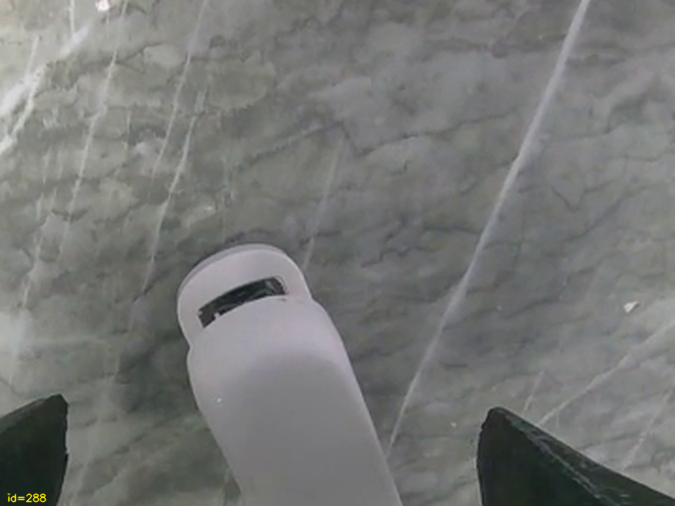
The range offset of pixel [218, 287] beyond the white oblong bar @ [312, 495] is 3 centimeters.
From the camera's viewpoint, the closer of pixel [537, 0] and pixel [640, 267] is pixel [537, 0].
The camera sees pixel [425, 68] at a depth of 17 centimeters.
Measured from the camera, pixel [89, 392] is 17 centimeters away.
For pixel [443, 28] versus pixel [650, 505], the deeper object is pixel [443, 28].
